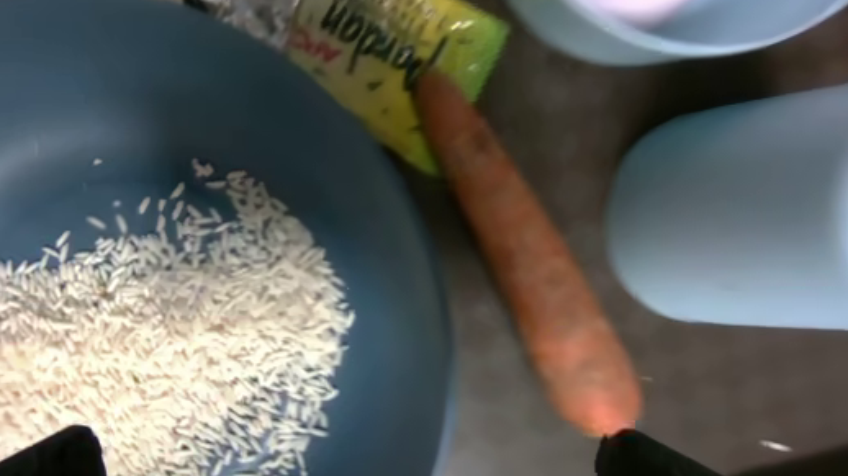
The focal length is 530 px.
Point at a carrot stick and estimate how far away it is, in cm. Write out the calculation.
Position in the image: (527, 287)
Edges: (491, 271), (559, 233)
Apparent size = sqrt((559 - 491)^2 + (271 - 233)^2) = 78 px
Actual size ≈ 2.4 cm
Distance = focal length * actual size / apparent size = 530 * 2.4 / 78 = 16.3 cm
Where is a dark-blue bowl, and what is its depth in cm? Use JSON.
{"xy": [22, 125], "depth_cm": 16.5}
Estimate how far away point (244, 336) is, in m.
0.180
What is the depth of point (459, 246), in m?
0.189
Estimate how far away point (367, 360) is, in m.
0.174
